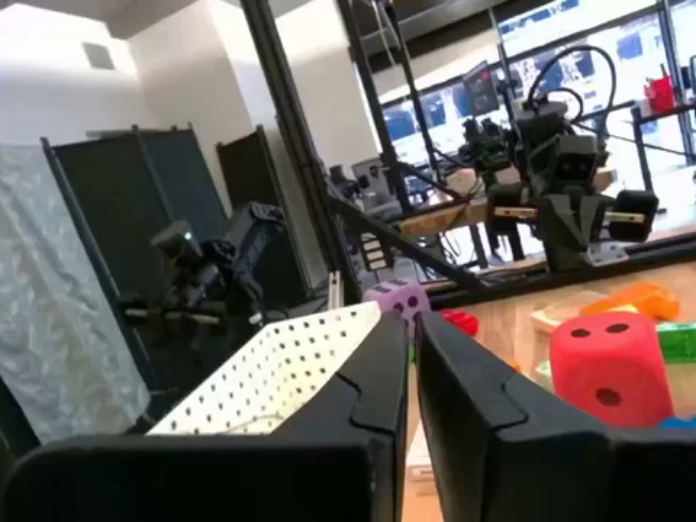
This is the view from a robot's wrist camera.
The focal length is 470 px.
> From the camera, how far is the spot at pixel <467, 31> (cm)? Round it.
Roughly 442 cm.
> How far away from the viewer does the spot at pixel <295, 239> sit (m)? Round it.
Roughly 3.95 m.
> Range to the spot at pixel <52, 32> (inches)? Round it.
Roughly 143 in.
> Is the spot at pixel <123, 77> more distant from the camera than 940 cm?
No.
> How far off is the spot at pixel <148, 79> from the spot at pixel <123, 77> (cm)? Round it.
Roughly 20 cm.
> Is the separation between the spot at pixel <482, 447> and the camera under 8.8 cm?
Yes.
